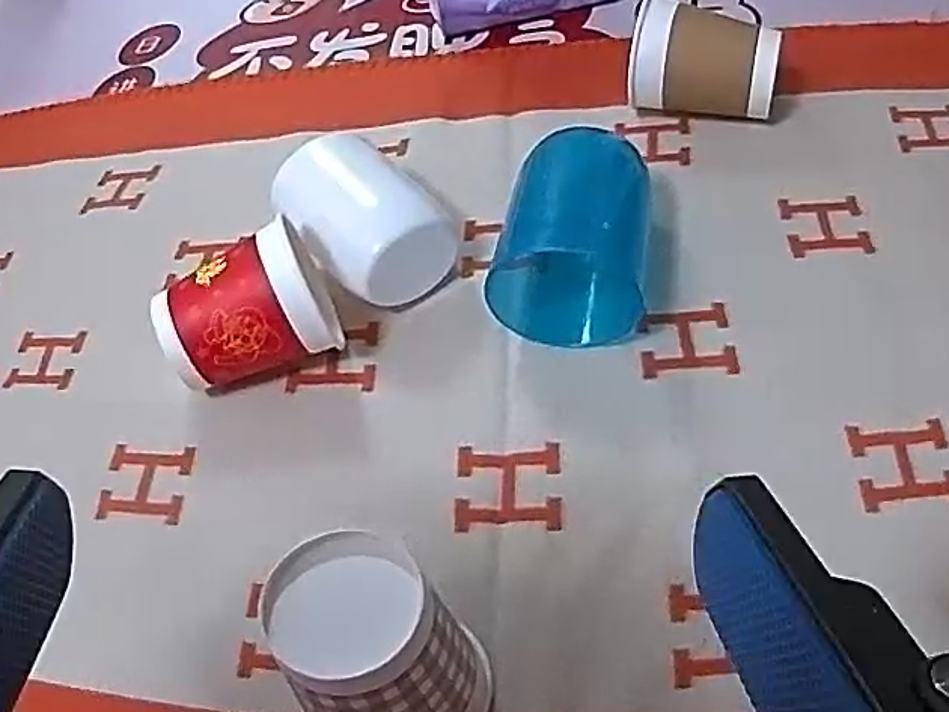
**Starting at the red cup at [253, 309] and applying the offset to the brown cup at [689, 57] twice, on which side of the brown cup at [689, 57] do you land, left or right?
A. left B. right**
B

**If I want a cropped picture showing the blue plastic cup at [564, 282] without the red cup at [253, 309], should I cut from the left or right side?
A. right B. left**
B

**Sweeping your eyes across the image from right to left, which do you reach first, the brown cup at [689, 57] or the white cup at [354, 206]?
A. the brown cup B. the white cup**
A

**If the image is cropped to the columns between its left edge and the blue plastic cup at [564, 282]'s center, is the white cup at [354, 206]'s center inside the crop?
A. no B. yes**
B

